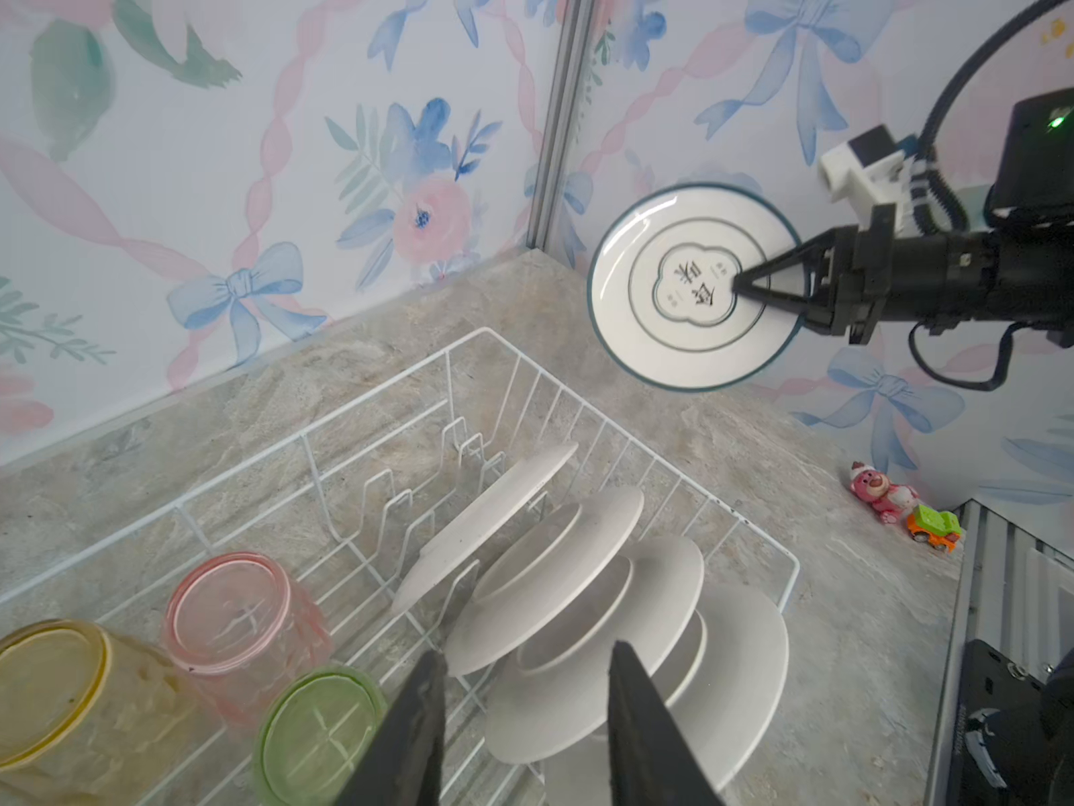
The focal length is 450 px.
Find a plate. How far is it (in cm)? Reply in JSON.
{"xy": [548, 700], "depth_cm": 24.8}
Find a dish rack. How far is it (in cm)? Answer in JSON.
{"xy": [368, 479], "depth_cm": 44.8}
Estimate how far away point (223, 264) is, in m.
0.470
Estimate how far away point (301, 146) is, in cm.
46.8
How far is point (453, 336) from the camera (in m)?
0.613
